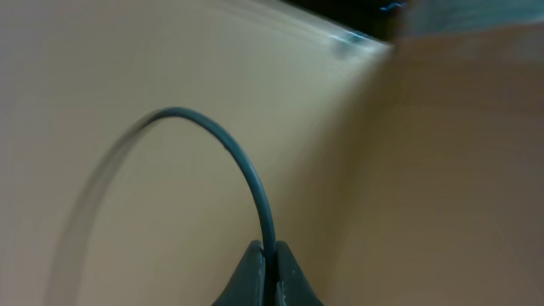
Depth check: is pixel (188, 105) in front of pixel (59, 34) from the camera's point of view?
Nope

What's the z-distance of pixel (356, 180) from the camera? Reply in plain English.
The camera is separated from pixel (356, 180) by 67.7 centimetres.

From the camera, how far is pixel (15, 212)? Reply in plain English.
In this image, the depth of pixel (15, 212) is roughly 37.5 centimetres.

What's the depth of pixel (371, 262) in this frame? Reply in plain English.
Relative to the camera, pixel (371, 262) sits at a depth of 65.2 centimetres.

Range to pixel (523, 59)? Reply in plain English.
From the lens, pixel (523, 59) is about 44.1 centimetres away.

